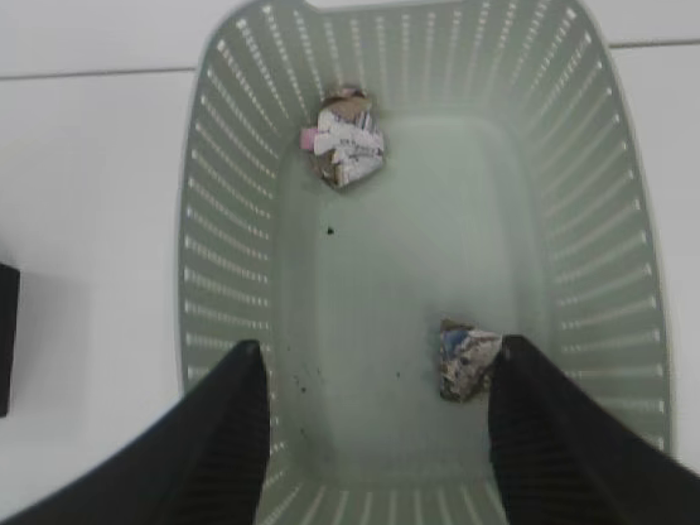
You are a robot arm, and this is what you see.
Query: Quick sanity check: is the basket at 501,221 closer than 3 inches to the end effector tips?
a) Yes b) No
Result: b)
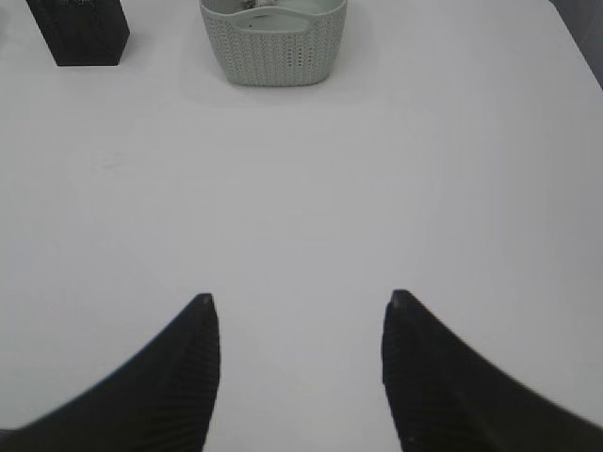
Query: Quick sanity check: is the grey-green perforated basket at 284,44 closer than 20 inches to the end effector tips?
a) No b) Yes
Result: b)
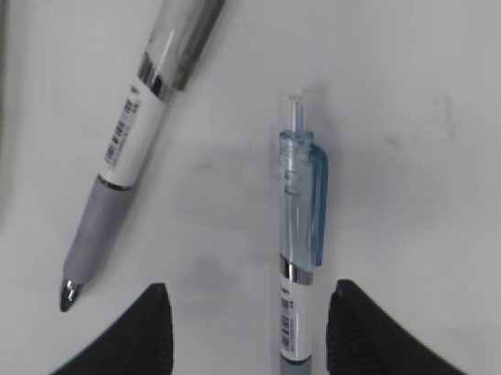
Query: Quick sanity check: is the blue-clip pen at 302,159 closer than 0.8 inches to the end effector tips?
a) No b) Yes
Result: a)
